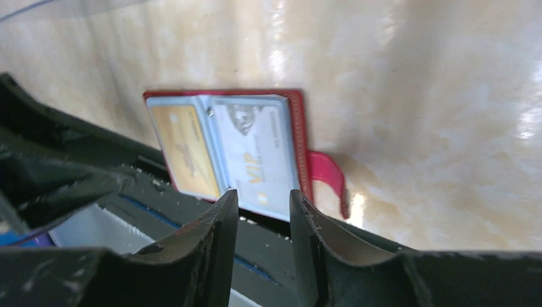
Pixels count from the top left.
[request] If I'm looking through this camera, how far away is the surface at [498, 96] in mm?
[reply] About 116 millimetres.
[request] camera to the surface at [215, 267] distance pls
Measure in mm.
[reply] About 82 millimetres.
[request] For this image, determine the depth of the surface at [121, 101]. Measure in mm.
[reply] About 277 millimetres.
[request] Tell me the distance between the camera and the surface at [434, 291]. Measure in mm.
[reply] About 30 millimetres.
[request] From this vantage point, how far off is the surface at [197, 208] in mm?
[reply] About 289 millimetres.
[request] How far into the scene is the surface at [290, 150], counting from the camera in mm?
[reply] About 179 millimetres.
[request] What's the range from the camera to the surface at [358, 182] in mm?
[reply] About 172 millimetres.
